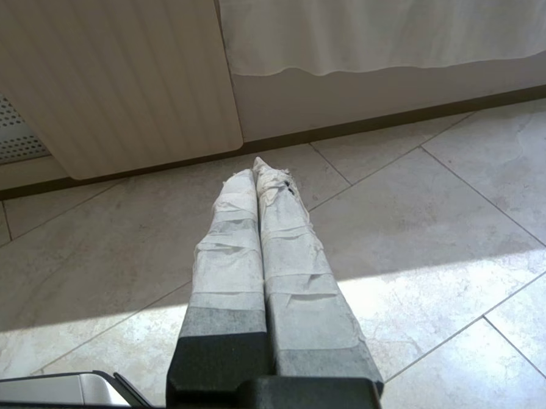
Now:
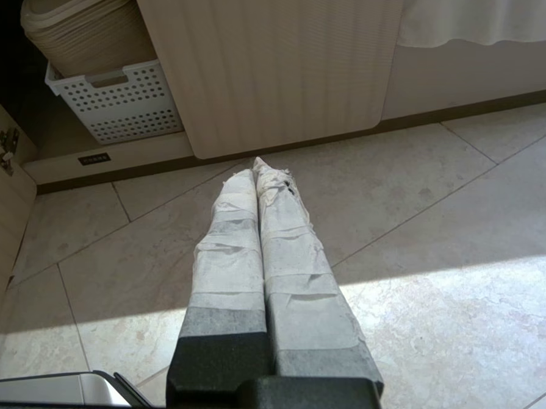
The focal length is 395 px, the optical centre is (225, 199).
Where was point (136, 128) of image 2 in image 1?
[17, 150]
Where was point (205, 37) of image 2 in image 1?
[38, 71]
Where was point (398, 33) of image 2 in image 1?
[228, 64]
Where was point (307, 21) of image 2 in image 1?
[132, 55]
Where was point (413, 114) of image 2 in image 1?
[278, 135]
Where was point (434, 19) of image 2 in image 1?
[259, 51]
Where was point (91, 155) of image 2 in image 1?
out of view
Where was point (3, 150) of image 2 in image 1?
out of view
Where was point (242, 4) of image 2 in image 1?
[63, 41]
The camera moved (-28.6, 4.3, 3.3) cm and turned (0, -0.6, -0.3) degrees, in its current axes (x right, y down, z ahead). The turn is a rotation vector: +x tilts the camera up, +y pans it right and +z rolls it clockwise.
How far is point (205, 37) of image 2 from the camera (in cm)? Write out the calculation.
Match in image 1: (38, 71)
Lens distortion: small
Corrected for the turn = (38, 71) rotated by (0, 0.6, 0.3) degrees = (44, 71)
Shift in x = 44 - 205 = -161 px
Pixels from centre = 44 - 225 = -181 px
Depth = (focal length * move right - pixels from centre * move ahead) / shift = (395 * (-28.6) - (-181) * 3.3) / (-161) = (-11297 - (-597.3)) / (-161) = -10699.7 / (-161) = 66.5 cm
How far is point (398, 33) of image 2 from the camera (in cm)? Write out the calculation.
Match in image 1: (228, 64)
Lens distortion: small
Corrected for the turn = (228, 64) rotated by (0, 0.6, 0.3) degrees = (233, 64)
Shift in x = 233 - 398 = -165 px
Pixels from centre = 233 - 225 = 8 px
Depth = (focal length * move right - pixels from centre * move ahead) / shift = (395 * (-28.6) - 8 * 3.3) / (-165) = (-11297 - 26.4) / (-165) = -11323.4 / (-165) = 68.6 cm
